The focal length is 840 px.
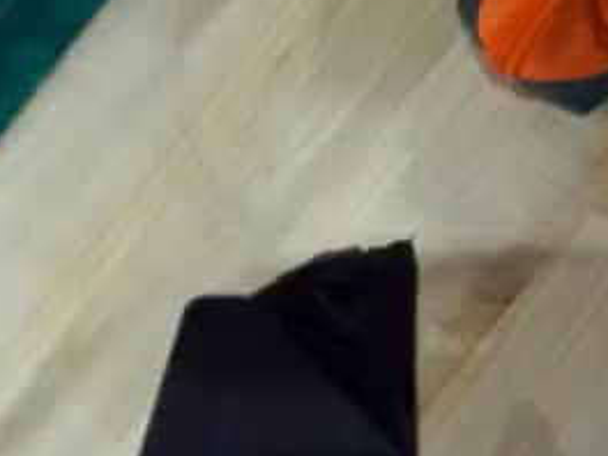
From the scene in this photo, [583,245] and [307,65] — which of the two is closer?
[583,245]

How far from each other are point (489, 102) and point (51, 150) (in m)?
0.196

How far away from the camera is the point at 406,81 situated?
0.366 metres

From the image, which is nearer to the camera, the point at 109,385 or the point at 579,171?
the point at 579,171

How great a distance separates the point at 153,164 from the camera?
1.254 feet

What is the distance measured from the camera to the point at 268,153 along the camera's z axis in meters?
0.373

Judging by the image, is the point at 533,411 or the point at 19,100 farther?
the point at 19,100

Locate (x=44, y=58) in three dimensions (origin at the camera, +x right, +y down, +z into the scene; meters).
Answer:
(-0.115, -0.077, 0.395)

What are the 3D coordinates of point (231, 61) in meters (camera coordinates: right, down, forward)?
(-0.031, -0.075, 0.382)

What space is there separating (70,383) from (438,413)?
0.516ft

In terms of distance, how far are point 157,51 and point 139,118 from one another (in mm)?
32

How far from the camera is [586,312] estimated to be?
339 millimetres

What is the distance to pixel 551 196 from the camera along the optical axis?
34.8 centimetres

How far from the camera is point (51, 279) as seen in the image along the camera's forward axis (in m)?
0.384

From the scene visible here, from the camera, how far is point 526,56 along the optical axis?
0.313 meters

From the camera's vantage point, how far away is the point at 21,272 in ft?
1.269

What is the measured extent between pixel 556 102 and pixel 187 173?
16.4 centimetres

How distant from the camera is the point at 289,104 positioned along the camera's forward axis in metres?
0.374

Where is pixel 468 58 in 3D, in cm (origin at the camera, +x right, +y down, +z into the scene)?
(7.3, -7.5, 36.3)

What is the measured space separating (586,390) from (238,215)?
0.542ft

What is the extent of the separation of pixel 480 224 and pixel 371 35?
3.84 inches
